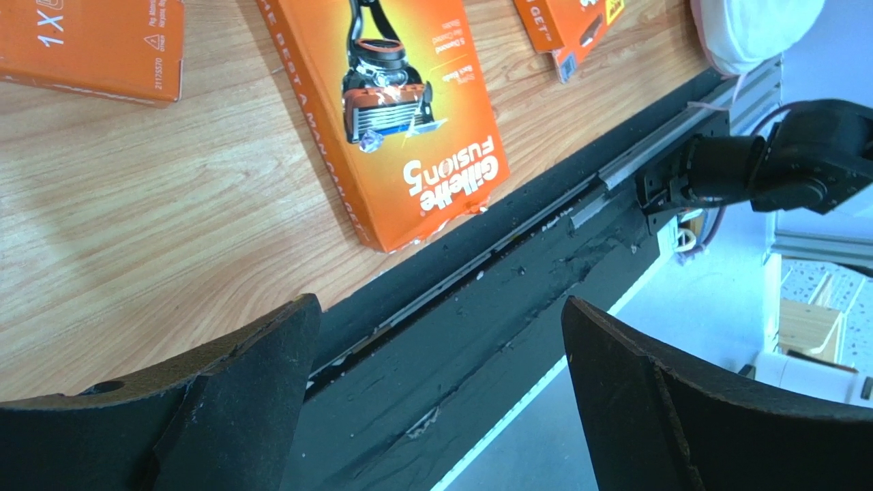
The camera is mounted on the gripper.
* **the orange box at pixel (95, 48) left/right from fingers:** left by 11.3 cm
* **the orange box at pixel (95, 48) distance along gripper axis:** 5.9 cm
